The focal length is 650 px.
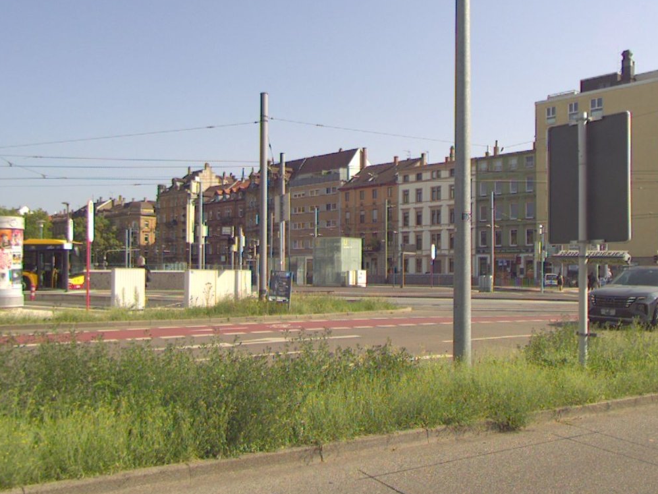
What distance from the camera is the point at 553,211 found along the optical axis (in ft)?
29.6

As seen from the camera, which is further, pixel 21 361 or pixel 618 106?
pixel 618 106

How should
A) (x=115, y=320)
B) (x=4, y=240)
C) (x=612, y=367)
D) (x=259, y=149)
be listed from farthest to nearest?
(x=259, y=149), (x=4, y=240), (x=115, y=320), (x=612, y=367)

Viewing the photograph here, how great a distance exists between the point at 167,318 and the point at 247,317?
1.98 meters

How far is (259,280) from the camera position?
22.0 meters

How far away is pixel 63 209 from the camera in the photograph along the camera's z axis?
3405 cm

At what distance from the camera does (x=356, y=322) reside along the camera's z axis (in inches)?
625

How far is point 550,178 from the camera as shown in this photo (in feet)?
29.7

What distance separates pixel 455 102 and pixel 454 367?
287 cm

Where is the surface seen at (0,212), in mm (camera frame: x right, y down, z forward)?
(-10146, -1029, 20001)

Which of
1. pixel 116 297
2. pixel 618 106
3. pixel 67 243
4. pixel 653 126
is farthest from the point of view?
pixel 653 126

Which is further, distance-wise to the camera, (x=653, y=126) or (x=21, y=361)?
(x=653, y=126)

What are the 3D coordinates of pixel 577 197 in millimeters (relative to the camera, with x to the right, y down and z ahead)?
(3283, -626, 8572)

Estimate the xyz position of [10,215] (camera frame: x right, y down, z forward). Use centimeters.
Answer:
(-992, -95, 2020)

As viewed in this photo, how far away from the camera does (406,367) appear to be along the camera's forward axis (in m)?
7.23

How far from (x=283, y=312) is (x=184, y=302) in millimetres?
2824

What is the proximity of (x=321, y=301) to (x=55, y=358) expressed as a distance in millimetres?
13391

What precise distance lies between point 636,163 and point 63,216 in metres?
64.9

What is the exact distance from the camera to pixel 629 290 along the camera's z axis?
17.0 meters

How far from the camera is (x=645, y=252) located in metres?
74.4

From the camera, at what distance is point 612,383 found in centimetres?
691

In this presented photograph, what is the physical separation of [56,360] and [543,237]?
652 cm

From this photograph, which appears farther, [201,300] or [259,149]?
[259,149]
